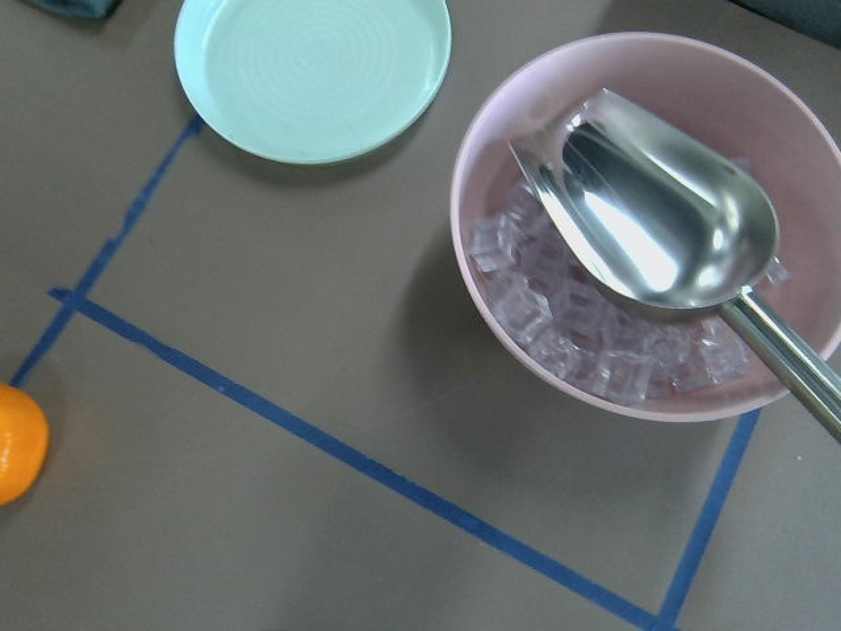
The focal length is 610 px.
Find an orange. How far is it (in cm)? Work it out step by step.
Position in the image: (24, 430)
Endpoints: (24, 393), (24, 492)
Span in the image = 492 − 393 = 99 px
True span ≈ 5.6 cm
Distance from the camera = focal length × true span ÷ span in the image = 610 × 5.6 ÷ 99 = 34.5 cm
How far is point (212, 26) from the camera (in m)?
0.423
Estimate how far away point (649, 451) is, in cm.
36.0
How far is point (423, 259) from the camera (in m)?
0.389
